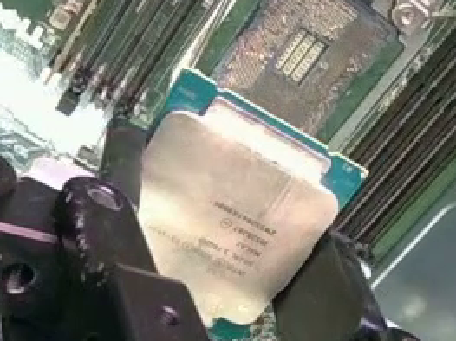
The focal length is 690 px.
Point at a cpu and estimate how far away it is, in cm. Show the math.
Location: (234, 224)
Endpoints: (142, 162), (304, 260)
Span in pixels = √((304 − 142)² + (260 − 162)²) = 189 px
True span ≈ 4.1 cm
Depth = focal length × true span / span in pixels = 690 × 4.1 / 189 = 15.0 cm
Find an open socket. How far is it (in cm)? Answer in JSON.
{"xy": [330, 35], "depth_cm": 26.6}
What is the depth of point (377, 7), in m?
0.262
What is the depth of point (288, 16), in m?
0.262
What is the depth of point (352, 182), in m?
0.143
